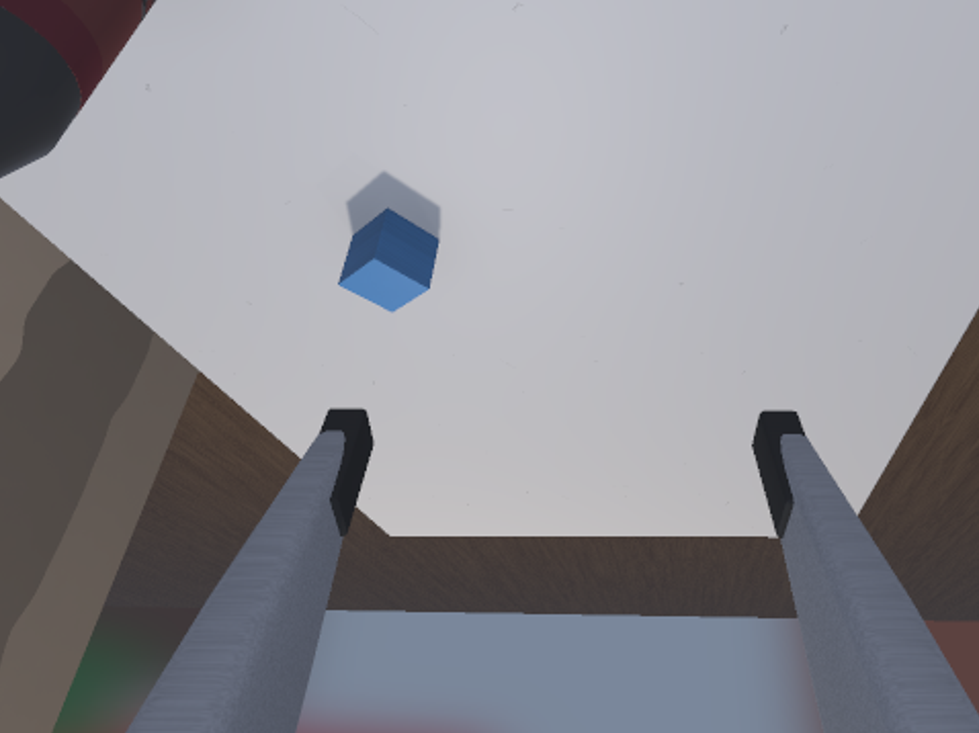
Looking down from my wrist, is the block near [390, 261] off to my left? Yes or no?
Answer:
Yes.
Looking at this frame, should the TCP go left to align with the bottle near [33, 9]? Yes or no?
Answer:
Yes.
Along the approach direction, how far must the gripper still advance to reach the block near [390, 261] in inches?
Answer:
7.5 inches.
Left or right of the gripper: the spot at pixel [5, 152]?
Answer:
Left.
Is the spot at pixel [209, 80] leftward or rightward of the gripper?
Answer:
Left.
